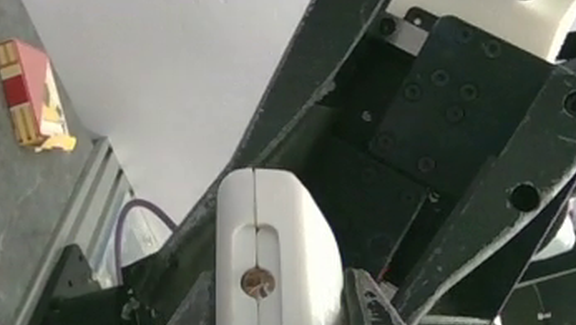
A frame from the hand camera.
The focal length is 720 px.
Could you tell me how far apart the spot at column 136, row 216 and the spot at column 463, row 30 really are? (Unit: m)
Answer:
Straight line: 0.680 m.
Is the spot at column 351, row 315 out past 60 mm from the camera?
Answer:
yep
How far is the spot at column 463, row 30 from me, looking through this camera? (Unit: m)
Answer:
About 0.225 m from the camera.
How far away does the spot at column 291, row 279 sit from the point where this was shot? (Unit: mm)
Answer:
Estimated at 108 mm.
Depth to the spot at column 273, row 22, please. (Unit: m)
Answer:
Roughly 0.777 m from the viewpoint.
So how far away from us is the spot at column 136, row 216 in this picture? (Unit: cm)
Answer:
The depth is 85.4 cm.
